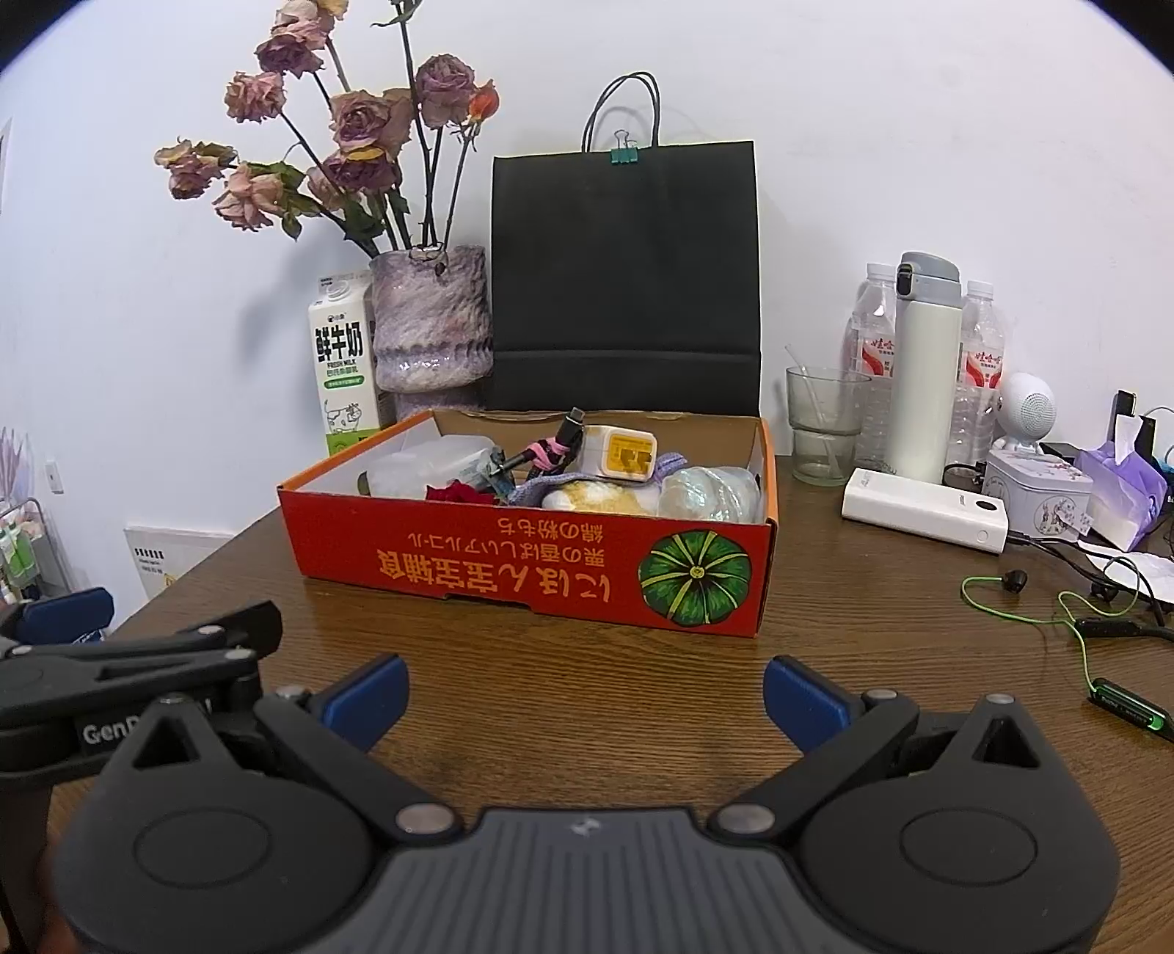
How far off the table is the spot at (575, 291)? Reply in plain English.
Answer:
Its height is 18.2 cm.
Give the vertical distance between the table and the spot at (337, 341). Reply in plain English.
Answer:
It's 15.5 cm up.
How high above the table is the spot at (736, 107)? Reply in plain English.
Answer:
Its height is 40.3 cm.
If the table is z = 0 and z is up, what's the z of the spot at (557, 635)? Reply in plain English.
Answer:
It's 0.0 cm up.
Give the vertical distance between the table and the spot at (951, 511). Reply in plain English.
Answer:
Its height is 2.7 cm.
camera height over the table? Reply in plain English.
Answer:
It's 18.5 cm up.
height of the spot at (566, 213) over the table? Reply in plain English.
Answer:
It's 26.0 cm up.
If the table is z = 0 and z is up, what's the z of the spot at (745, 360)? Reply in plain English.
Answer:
Its height is 11.9 cm.
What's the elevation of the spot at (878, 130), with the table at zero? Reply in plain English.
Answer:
It's 39.3 cm up.
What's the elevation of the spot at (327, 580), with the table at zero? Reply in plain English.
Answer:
Its height is 0.0 cm.
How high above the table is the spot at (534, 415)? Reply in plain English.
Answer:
It's 6.6 cm up.
